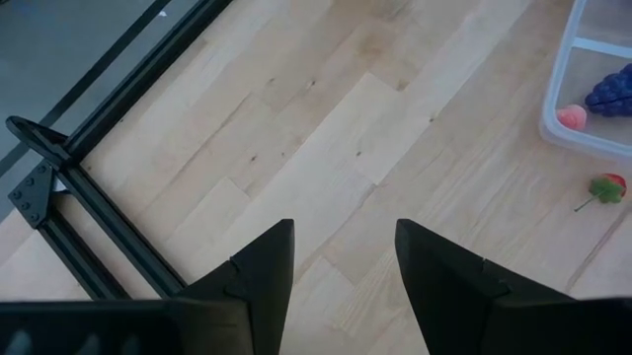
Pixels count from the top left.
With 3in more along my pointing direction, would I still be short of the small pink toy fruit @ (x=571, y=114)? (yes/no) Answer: Yes
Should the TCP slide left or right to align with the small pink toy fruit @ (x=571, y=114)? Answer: Right
